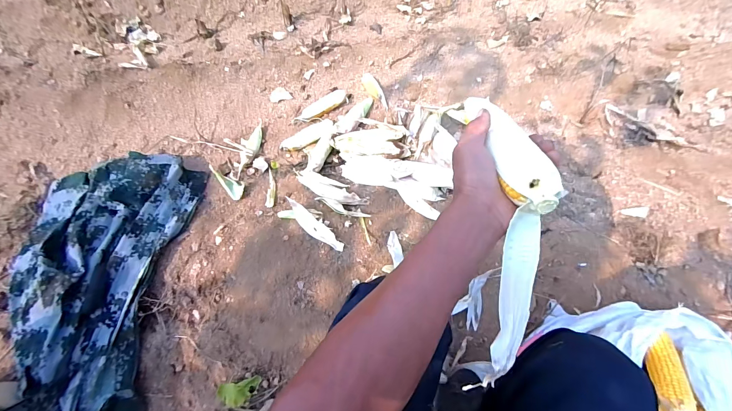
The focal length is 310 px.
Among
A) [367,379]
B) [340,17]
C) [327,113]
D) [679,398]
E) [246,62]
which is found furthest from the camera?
[340,17]

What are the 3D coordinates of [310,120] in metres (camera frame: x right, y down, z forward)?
(-0.192, -0.293, 1.072)

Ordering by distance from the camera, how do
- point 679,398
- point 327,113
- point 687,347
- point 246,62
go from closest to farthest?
point 679,398
point 687,347
point 327,113
point 246,62

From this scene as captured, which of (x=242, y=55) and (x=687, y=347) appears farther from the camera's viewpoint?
(x=242, y=55)

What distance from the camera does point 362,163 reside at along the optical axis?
3.217ft

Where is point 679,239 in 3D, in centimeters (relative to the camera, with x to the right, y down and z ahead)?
(81.3, 8.9, 80.9)

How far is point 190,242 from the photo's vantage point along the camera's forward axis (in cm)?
84.3

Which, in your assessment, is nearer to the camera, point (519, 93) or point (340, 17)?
point (519, 93)

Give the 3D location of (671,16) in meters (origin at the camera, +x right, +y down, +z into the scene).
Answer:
(1.384, -0.858, 1.414)

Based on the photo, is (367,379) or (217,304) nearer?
(367,379)

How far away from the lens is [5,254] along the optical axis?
87.2 centimetres

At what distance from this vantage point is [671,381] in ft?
1.773

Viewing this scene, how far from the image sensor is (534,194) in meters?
0.290

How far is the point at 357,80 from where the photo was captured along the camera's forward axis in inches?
46.47

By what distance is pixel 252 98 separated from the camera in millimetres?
1140

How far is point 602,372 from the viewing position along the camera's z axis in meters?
0.343

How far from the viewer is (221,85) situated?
1.159 metres

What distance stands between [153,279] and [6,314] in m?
0.377

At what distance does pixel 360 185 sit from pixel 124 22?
1.245 meters

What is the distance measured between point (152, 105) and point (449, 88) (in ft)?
3.523

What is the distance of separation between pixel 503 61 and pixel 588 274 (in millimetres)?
860

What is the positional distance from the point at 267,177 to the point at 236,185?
0.326 feet

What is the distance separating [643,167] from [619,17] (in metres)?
0.851
